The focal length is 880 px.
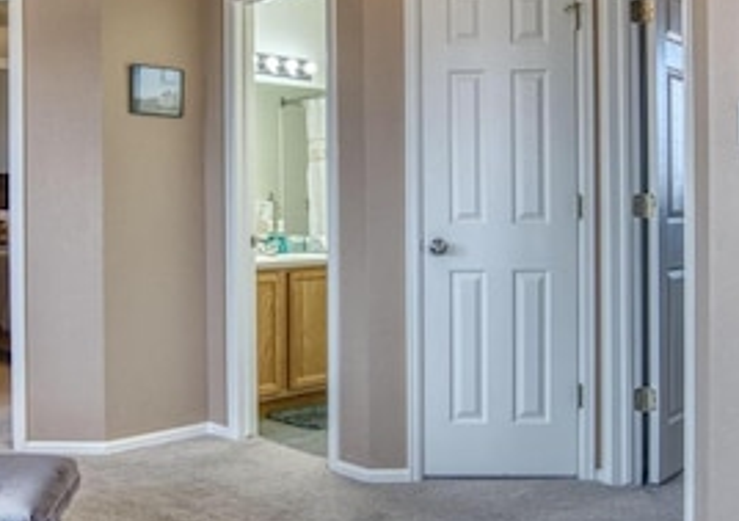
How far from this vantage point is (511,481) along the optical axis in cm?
346

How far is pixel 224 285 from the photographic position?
4.09m

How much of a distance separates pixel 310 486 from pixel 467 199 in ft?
4.13

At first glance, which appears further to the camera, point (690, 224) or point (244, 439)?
point (244, 439)

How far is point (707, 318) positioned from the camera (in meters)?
2.44

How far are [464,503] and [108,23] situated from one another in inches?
97.4

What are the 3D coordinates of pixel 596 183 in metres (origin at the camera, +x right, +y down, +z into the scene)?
(0.85, -0.29, 3.41)

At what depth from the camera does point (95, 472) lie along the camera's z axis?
3.51 meters

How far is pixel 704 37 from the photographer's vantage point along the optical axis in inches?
95.3

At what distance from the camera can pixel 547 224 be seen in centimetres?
346

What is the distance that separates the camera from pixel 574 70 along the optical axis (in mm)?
3414

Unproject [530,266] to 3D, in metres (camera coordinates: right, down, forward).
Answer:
(0.61, 0.02, 3.47)

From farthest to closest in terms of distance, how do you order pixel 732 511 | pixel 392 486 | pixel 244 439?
1. pixel 244 439
2. pixel 392 486
3. pixel 732 511

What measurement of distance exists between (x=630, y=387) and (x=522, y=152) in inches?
38.2

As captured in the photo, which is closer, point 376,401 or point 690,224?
point 690,224

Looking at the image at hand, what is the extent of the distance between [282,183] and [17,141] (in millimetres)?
2285

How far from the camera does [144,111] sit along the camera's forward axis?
3910 millimetres

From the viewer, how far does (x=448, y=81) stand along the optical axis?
344cm

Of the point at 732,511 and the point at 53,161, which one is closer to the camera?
the point at 732,511

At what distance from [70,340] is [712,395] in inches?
102

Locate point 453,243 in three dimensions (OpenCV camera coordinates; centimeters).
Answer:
(32, -6, 346)

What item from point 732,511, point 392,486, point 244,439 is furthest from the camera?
point 244,439

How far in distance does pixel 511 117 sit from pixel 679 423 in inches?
54.4
